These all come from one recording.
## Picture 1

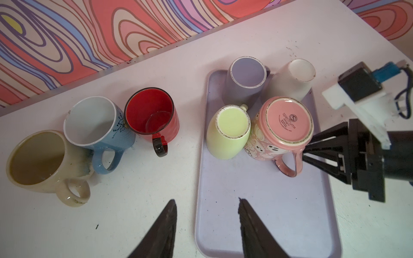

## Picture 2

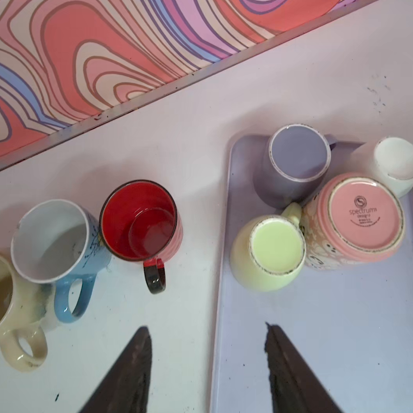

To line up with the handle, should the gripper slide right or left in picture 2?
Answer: Left
